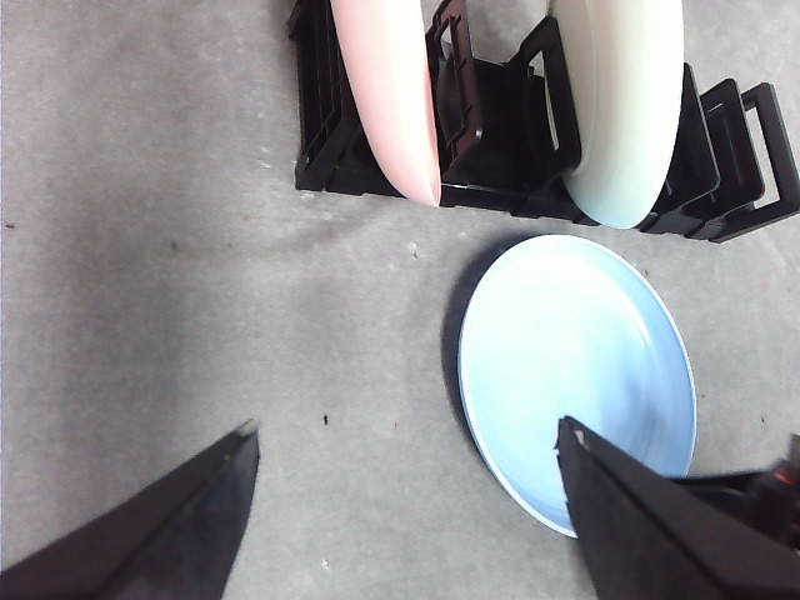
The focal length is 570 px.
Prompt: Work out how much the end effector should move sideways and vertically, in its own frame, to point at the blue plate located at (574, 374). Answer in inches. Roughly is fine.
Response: right: 5 inches; down: 5 inches

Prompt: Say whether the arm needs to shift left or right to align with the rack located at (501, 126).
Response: right

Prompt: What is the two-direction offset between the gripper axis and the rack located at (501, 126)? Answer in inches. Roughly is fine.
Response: right: 3 inches; up: 2 inches

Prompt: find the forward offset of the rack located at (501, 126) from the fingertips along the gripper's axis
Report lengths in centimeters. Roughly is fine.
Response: around 33 centimeters

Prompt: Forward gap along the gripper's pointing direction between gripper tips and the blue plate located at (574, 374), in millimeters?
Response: around 253 millimeters

